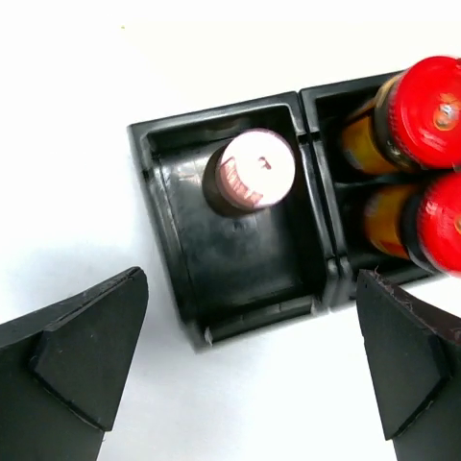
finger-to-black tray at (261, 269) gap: 19.8 centimeters.
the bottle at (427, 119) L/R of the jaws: Right.
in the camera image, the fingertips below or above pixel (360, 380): Above.
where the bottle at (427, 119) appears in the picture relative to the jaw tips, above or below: Above.
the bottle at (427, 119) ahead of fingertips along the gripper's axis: 10.9 centimeters.
